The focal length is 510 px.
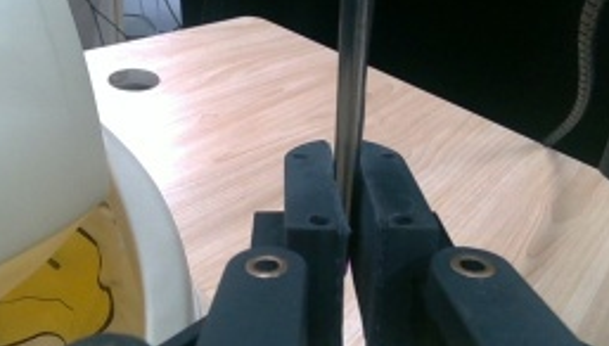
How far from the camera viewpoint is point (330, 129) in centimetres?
47.9

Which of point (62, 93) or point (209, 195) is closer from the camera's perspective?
point (62, 93)

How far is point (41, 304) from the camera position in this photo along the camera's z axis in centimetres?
18.5

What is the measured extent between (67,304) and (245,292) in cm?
14.4

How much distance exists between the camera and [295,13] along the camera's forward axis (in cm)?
140.3

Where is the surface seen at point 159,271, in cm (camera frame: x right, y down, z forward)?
(-2.9, 1.9, 10.1)

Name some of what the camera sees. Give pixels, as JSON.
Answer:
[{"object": "slim dark rod", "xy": [359, 15]}]

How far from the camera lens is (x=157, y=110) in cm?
45.6

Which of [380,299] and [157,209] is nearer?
[380,299]

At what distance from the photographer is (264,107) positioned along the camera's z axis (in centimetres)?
49.3

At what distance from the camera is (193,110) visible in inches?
18.34

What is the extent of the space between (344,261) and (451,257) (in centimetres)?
1.6

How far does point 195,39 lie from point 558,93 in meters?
0.61

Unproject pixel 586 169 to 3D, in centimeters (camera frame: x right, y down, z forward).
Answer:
(26.4, -0.4, 49.1)

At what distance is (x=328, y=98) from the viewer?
530mm

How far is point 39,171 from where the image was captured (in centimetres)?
8.8

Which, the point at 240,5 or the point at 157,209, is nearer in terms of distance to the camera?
the point at 157,209

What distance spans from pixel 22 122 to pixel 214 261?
0.25 m
